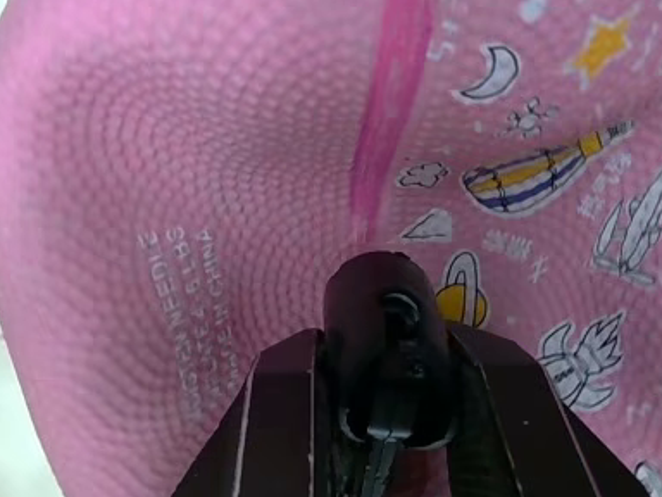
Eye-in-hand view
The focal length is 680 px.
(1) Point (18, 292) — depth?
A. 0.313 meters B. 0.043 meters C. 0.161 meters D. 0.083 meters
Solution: D
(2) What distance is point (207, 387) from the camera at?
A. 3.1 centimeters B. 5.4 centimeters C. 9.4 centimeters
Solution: C
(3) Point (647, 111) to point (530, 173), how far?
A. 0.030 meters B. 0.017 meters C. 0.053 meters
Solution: B
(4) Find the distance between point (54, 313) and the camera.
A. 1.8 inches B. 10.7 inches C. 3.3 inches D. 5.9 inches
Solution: C
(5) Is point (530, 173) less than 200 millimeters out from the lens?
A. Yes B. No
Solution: A
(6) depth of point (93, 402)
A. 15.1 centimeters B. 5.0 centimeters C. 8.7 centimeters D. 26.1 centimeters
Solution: C
